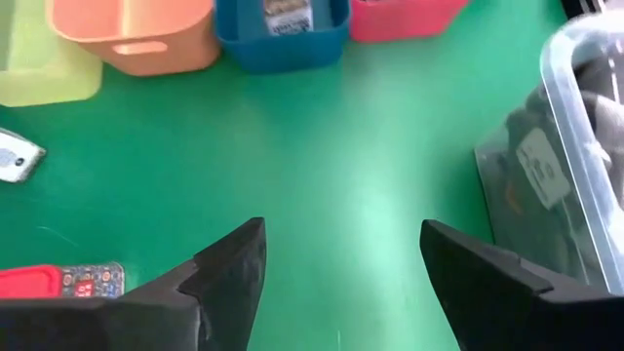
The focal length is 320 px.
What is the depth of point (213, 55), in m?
0.334
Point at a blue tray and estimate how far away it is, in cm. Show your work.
Pixel: (267, 54)
Edge pixels: (217, 36), (347, 36)
Apparent size = 347 − 217 = 130 px
Physical size ≈ 12.3 cm
Distance = focal length × physical size / apparent size = 320 × 12.3 / 130 = 30.3 cm
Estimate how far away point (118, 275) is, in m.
0.296
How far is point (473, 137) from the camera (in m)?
0.329
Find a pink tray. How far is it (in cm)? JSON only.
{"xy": [150, 35], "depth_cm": 27.4}
